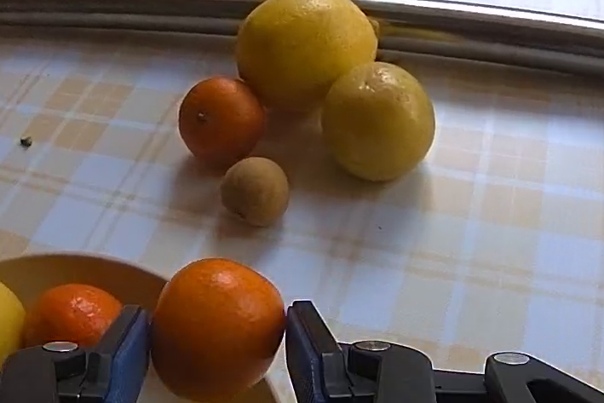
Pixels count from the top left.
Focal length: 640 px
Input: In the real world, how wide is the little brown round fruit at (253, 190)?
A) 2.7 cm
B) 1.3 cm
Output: A
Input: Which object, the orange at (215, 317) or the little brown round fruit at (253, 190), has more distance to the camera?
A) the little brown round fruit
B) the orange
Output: A
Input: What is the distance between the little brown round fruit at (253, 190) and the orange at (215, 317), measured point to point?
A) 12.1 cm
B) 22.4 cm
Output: A
